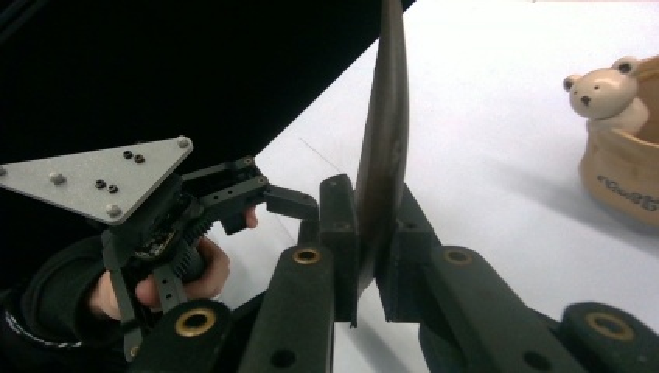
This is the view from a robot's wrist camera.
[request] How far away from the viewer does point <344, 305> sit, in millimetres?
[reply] 79
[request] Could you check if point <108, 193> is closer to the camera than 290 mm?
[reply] yes
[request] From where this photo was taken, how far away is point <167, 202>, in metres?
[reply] 0.193
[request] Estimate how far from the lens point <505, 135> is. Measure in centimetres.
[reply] 30.4
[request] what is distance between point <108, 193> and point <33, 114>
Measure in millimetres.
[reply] 813
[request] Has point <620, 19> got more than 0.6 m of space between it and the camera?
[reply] no
